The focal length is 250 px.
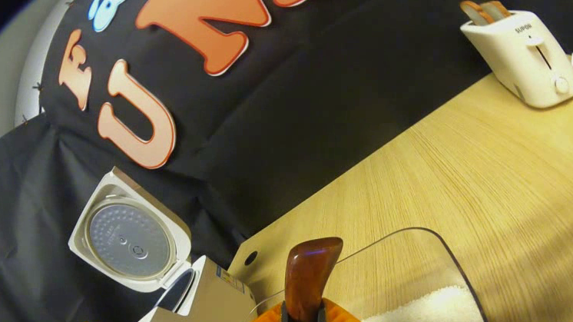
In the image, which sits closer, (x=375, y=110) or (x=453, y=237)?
(x=453, y=237)

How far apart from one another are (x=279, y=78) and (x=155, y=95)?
1.053ft

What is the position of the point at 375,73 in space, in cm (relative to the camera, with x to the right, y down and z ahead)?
(17.4, -20.6, 44.3)

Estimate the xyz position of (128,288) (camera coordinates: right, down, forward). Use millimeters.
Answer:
(-649, 538, 698)

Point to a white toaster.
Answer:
[524, 57]

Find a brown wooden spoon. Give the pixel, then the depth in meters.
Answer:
[311, 275], 0.100 meters

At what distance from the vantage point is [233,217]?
30.19 inches

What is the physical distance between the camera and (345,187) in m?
0.561

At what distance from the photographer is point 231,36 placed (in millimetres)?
434

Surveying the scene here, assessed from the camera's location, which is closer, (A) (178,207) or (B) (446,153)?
(B) (446,153)

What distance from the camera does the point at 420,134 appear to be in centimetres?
47.0

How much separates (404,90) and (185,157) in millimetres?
578

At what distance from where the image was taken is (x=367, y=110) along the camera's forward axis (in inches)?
19.38

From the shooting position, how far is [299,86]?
48.6cm

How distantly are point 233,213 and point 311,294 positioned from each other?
2.232ft

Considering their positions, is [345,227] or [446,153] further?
[345,227]

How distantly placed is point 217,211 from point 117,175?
480mm

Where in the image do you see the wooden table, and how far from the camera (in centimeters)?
[498,175], 23.2 centimeters

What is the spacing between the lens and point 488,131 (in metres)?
0.306

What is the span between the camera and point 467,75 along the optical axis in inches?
15.73
